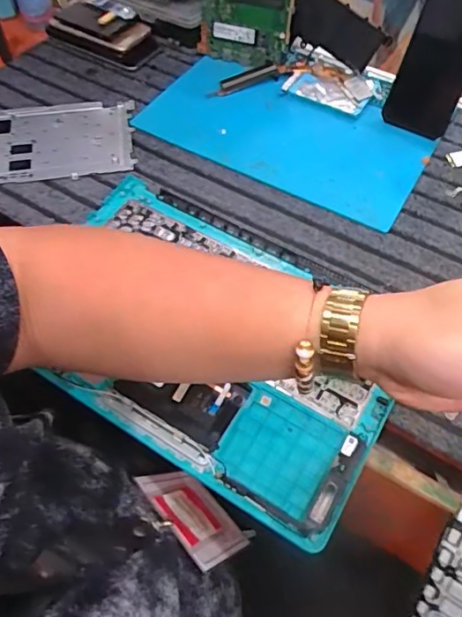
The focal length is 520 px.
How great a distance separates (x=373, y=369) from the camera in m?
0.293

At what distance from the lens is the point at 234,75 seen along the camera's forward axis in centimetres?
70.7

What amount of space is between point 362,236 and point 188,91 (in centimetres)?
32.6

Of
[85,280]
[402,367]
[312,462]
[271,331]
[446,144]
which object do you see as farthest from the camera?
[446,144]

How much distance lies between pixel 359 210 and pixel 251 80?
267 millimetres

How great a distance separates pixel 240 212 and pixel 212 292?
288mm

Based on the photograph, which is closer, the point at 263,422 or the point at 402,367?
the point at 402,367

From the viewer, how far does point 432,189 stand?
1.929 ft

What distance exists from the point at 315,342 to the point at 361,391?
0.178m

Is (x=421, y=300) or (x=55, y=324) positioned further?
(x=55, y=324)

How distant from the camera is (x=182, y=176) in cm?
61.5

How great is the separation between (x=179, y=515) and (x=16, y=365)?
0.191 meters

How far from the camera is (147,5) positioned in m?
0.753

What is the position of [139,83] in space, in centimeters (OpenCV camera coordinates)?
(-12.8, -31.7, 72.2)

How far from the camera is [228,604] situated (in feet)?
1.488

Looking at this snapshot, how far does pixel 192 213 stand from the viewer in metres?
0.567

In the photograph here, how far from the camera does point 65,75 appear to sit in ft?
2.438

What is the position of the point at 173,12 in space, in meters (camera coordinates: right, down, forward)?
(-0.084, -0.428, 0.736)

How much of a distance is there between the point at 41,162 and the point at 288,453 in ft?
1.488

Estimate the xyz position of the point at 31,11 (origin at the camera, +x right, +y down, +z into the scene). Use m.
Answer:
(-0.318, -0.472, 0.814)

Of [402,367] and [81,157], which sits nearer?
[402,367]

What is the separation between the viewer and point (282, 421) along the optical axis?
1.463ft

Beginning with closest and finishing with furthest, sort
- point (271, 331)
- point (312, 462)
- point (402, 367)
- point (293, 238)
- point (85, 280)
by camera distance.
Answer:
point (402, 367) → point (271, 331) → point (85, 280) → point (312, 462) → point (293, 238)
